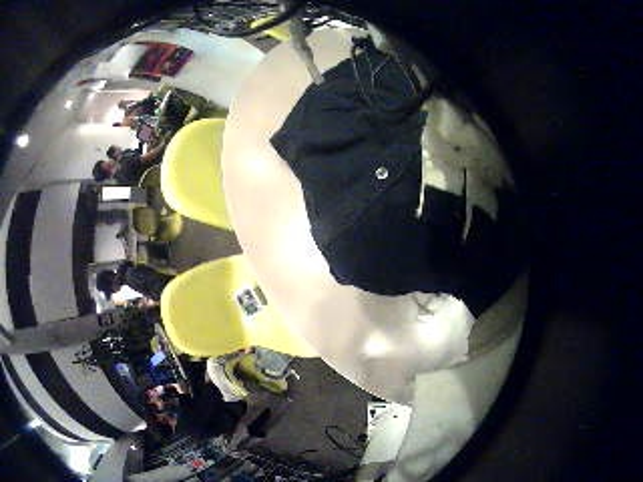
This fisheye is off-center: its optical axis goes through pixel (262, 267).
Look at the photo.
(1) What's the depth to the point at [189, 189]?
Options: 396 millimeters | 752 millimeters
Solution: 396 millimeters
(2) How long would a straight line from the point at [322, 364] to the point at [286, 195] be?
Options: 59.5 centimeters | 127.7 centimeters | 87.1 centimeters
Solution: 127.7 centimeters
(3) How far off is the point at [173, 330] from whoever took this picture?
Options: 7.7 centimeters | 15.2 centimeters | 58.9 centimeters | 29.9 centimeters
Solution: 58.9 centimeters
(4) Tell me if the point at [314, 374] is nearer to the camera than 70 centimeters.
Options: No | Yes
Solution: No
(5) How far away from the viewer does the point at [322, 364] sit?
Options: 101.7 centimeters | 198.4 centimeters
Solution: 101.7 centimeters
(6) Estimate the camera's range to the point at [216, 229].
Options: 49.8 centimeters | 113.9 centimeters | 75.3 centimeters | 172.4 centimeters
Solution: 172.4 centimeters
